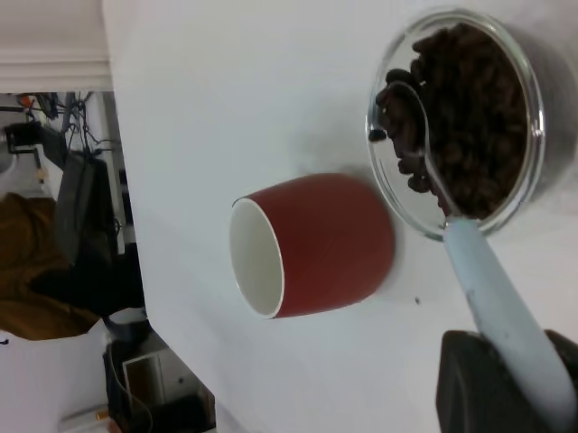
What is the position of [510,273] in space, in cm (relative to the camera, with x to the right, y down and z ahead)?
(11.9, 2.7, 29.2)

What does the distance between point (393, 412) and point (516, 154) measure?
0.266m

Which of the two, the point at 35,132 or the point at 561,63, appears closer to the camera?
the point at 561,63

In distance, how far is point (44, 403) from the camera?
3.231 metres

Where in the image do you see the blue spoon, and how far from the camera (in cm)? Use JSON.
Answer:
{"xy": [497, 308], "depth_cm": 11.9}

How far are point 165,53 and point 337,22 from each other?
0.340 metres

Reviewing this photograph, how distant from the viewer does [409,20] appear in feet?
1.041

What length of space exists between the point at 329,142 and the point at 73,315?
7.524 ft

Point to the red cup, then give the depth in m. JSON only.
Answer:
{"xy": [316, 244], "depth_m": 0.327}

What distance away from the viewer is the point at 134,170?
34.18 inches

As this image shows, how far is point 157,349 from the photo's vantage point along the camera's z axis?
3163 millimetres

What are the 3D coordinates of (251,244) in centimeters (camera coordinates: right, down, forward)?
(-2.3, 1.6, 38.0)

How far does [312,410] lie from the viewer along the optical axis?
511 mm

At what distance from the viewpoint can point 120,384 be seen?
3143 millimetres

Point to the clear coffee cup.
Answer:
(532, 171)

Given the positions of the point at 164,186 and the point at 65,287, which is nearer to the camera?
the point at 164,186

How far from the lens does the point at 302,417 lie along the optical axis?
20.88 inches

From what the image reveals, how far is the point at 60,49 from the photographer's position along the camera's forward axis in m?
0.867

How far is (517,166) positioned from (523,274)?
111 millimetres
